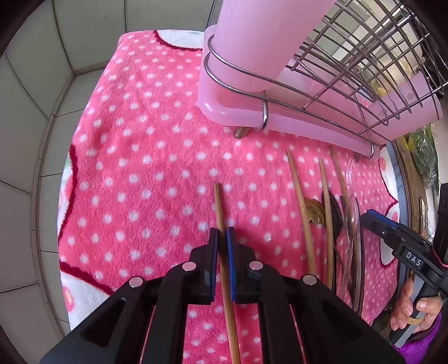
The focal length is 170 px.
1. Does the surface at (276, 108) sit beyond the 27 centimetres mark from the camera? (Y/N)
N
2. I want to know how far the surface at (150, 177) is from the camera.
12.2 centimetres
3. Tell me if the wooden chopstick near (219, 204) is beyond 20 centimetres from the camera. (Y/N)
N
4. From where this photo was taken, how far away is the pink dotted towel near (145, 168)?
12.3 centimetres
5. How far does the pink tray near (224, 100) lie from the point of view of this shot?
11.8 centimetres
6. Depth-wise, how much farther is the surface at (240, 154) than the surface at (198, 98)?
2.6 centimetres
